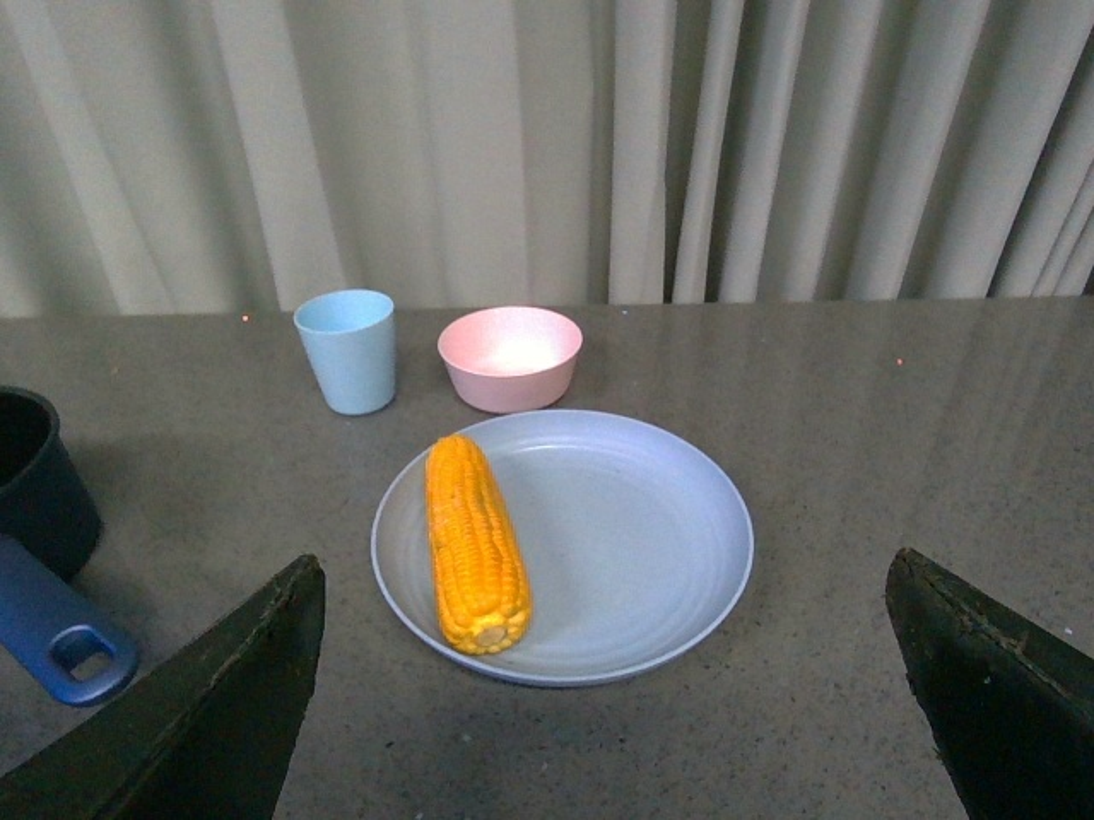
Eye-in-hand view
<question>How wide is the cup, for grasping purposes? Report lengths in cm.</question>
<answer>About 6.6 centimetres</answer>
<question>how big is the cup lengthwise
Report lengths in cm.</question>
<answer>About 10.3 centimetres</answer>
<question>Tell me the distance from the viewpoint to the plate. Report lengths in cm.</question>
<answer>About 42.3 centimetres</answer>
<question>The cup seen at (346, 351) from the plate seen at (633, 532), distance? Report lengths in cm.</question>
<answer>About 24.9 centimetres</answer>
